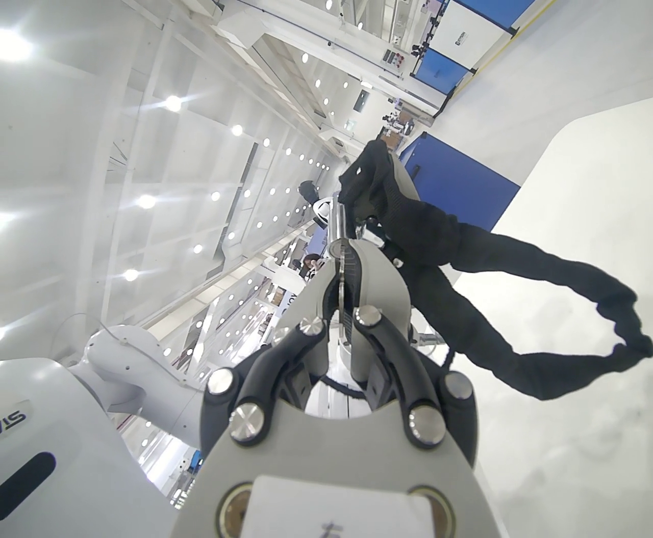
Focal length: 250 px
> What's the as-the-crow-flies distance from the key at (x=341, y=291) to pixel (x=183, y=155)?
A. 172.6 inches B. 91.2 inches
A. 172.6 inches
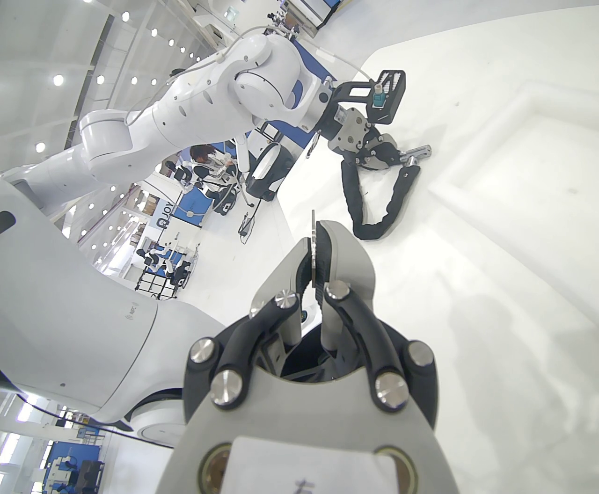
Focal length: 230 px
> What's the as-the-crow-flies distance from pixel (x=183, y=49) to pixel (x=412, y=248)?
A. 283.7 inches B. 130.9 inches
A. 283.7 inches
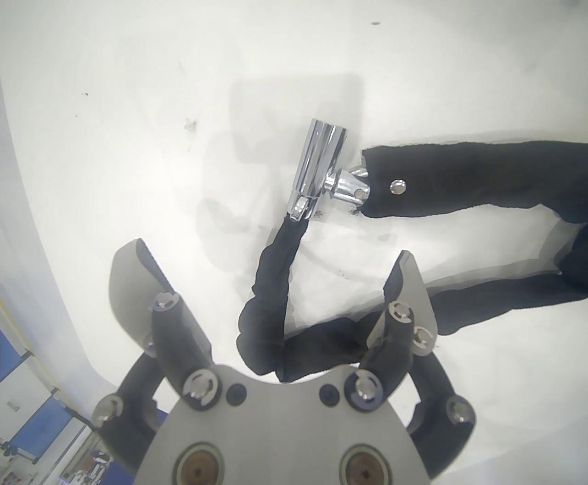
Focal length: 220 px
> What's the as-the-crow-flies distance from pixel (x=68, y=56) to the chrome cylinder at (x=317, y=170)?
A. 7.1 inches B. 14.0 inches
A. 7.1 inches
